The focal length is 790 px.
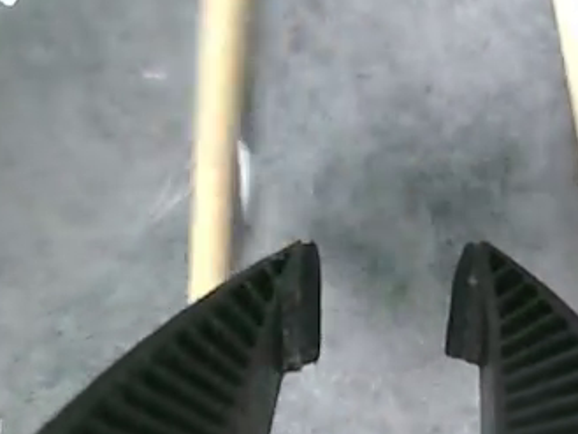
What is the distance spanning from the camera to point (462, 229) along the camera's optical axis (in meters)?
0.125

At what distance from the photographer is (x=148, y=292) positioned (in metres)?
0.137

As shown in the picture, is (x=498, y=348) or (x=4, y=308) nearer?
(x=498, y=348)

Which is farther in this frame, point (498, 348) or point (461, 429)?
point (461, 429)

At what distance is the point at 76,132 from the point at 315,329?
48 mm

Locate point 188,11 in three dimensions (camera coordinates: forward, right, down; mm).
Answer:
(115, -15, -30)

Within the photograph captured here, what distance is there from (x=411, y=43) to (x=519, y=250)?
39 mm

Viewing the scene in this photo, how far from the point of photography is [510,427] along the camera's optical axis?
9.1 cm

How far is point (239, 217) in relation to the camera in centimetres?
12.9

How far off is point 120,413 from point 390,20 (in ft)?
0.206

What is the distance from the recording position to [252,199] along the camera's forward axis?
0.127 metres

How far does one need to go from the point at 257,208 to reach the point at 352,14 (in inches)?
1.37

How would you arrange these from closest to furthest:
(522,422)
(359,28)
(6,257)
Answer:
(522,422), (359,28), (6,257)

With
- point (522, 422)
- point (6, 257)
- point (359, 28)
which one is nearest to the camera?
point (522, 422)

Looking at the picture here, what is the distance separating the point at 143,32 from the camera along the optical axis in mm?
117

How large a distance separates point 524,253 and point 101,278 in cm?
6.9

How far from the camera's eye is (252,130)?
122 mm

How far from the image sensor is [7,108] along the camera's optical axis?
12.5 cm

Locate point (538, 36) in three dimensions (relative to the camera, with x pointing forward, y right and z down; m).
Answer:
(0.111, 0.036, -0.026)

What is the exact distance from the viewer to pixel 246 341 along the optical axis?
10.7 centimetres

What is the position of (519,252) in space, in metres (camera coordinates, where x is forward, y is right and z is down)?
(0.126, 0.037, 0.006)
